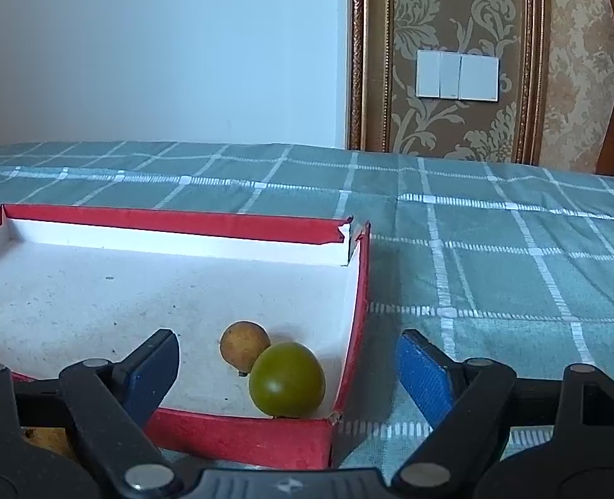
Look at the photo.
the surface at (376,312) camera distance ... 291 mm
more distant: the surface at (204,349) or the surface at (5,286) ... the surface at (5,286)
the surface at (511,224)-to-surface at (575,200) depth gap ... 65 mm
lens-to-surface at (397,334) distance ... 270 mm
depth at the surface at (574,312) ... 285 mm
